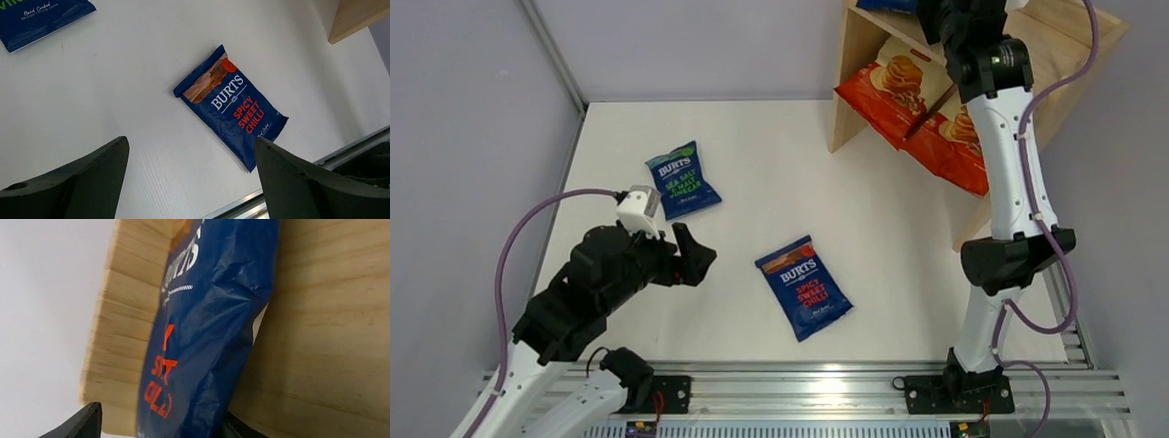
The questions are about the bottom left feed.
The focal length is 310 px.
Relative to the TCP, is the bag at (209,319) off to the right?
Yes.
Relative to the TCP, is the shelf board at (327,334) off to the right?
Yes.
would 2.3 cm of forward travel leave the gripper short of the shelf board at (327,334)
No.
